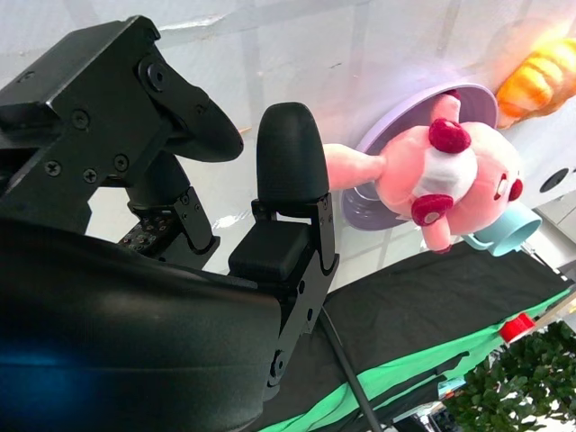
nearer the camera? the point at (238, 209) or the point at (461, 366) point at (238, 209)
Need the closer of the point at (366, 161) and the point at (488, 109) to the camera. point at (366, 161)
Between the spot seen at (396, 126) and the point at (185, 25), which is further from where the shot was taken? spot seen at (396, 126)
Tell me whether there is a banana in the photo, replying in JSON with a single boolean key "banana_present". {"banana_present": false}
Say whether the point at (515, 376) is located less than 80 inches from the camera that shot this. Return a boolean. False
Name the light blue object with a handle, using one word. Mug
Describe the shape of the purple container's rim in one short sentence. The purple container's rim is round.
